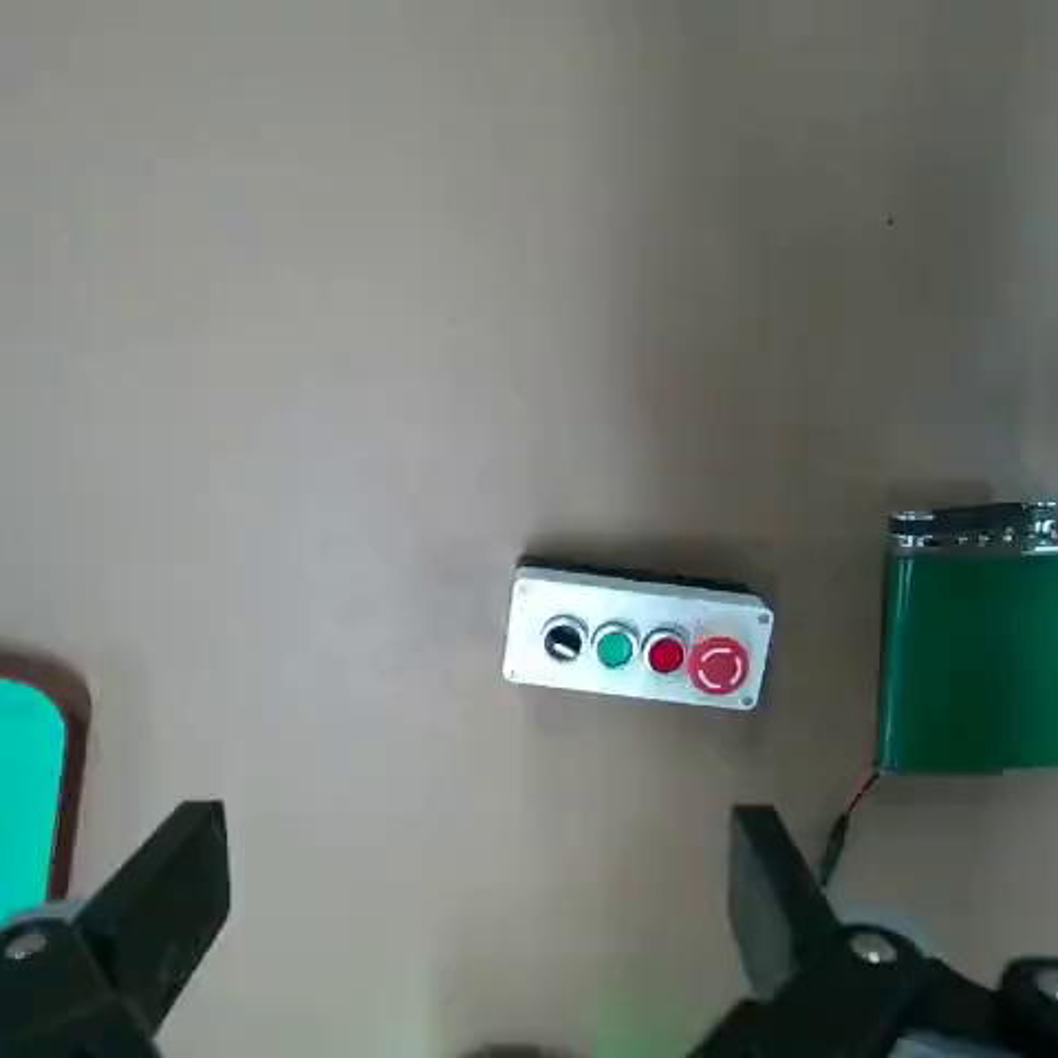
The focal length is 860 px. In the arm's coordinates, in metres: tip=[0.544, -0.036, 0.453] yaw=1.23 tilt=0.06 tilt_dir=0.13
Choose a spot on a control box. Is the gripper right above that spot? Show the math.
Control box: pixel (594, 633)
Going straight down, the gripper lands at: (512, 497)
Offset right in the picture ~ 0.053 m
Offset up in the picture ~ -0.081 m
Picture right, in the arm's axes = (cos(yaw), sin(yaw)) = (cos(1.23), sin(1.23)) = (0.334, 0.942)
Picture up, in the arm's axes = (-sin(yaw), cos(yaw)) = (-0.942, 0.334)
Move = offset right * picture right + offset up * picture up = 0.053 * (0.334, 0.942) + (-0.081) * (-0.942, 0.334) = (0.094, 0.023) m
New position = tip + move = (0.544, -0.036) + (0.094, 0.023) = (0.638, -0.013) m
Distance to move = sqrt(0.094**2 + 0.023**2) = 0.097 m
Lined up (within 0.02 m)? 0.097 >= 0.02, so no
